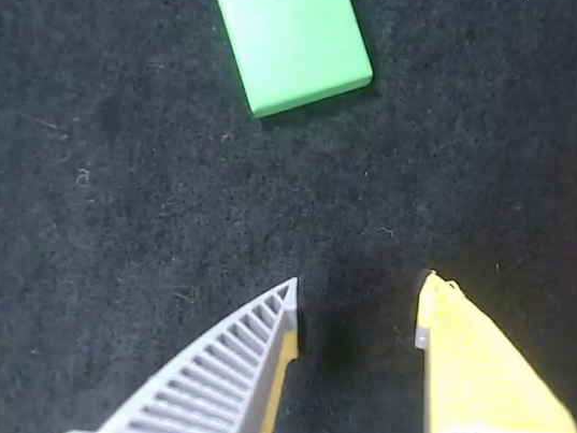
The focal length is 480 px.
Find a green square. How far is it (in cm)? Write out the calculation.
Pixel: (292, 39)
Edges: (234, 56), (354, 20)
Apparent size = √((354 − 234)² + (56 − 20)²) = 125 px
Physical size ≈ 3.8 cm
Distance = focal length × physical size / apparent size = 480 × 3.8 / 125 = 14.6 cm
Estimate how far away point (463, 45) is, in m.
0.16
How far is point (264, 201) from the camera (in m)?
0.16
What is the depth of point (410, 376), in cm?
15.1
